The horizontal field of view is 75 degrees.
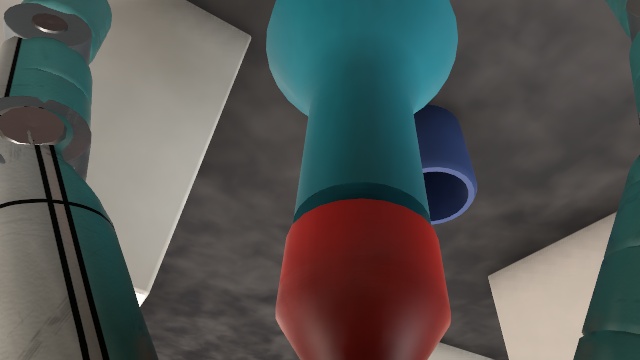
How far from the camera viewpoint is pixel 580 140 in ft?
1.143

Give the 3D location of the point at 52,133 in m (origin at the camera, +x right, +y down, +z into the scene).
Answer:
(-0.045, -0.008, 0.069)

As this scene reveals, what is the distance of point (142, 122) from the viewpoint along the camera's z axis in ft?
0.655

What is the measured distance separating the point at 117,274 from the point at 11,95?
0.040m

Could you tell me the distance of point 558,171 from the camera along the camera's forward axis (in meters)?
0.374

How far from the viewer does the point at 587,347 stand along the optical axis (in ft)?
0.173

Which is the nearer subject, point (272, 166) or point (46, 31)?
point (46, 31)

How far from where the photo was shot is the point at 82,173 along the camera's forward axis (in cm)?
7.5

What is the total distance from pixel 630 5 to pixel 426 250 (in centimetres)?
6.5

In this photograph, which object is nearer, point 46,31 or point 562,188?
point 46,31

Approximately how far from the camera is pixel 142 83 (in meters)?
0.215

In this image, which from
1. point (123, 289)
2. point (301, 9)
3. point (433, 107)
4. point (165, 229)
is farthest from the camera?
point (433, 107)

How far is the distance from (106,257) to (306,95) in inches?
3.68

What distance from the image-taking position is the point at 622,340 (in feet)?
0.161

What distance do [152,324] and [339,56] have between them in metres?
0.638

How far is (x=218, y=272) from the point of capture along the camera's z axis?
1.736 ft

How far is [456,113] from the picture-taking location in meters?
0.338

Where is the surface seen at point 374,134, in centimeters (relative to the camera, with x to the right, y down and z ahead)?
(1.4, -1.1, 10.4)

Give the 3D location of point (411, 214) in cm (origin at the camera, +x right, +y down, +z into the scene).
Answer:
(1.9, 0.7, 8.7)

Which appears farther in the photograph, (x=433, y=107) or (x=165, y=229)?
(x=433, y=107)

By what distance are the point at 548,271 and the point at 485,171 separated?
145 mm

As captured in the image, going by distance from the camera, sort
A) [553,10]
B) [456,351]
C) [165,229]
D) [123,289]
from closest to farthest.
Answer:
1. [123,289]
2. [165,229]
3. [553,10]
4. [456,351]
